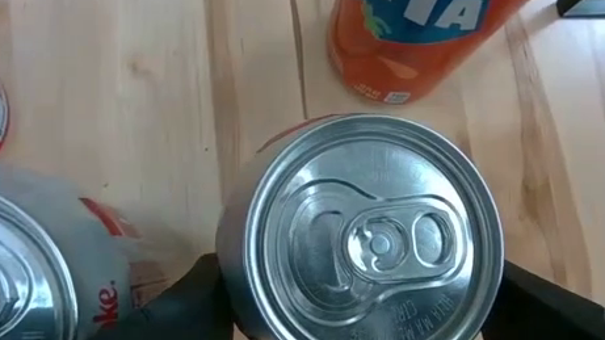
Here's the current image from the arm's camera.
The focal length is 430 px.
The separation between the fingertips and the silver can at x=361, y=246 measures 28 mm.
